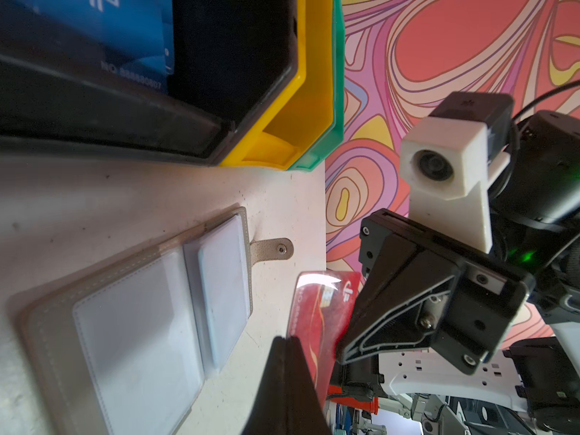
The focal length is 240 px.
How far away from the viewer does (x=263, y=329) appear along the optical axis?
28.8 cm

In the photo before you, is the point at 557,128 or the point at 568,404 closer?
the point at 557,128

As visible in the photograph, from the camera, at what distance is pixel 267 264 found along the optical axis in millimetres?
295

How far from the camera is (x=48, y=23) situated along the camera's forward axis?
0.234 feet

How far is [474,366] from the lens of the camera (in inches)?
6.04

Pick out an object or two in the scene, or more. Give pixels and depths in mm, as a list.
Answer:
- red credit card (319,312): 116 mm

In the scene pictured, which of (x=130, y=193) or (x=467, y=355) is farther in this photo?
(x=467, y=355)

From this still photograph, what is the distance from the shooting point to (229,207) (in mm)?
208

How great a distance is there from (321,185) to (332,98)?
15.94 inches

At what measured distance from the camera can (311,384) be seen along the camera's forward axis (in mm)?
70

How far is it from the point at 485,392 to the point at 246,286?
394 millimetres

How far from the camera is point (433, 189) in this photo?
134mm

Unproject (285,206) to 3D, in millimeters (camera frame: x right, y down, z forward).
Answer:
(-8, -15, 353)

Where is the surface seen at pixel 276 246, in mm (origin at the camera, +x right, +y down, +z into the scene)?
(-15, 28, 255)

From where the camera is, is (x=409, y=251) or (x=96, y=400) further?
(x=409, y=251)

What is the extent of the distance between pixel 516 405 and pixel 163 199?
498 millimetres

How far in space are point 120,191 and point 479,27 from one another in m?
0.785

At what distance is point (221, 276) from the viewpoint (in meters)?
0.177
